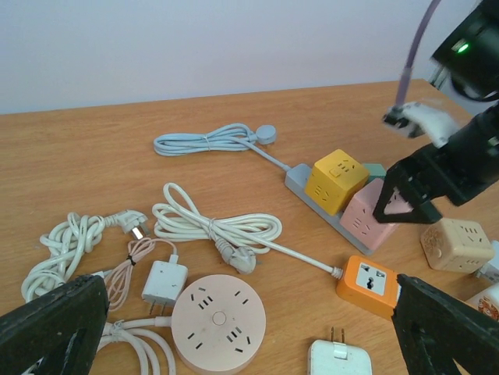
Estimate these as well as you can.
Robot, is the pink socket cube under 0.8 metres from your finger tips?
yep

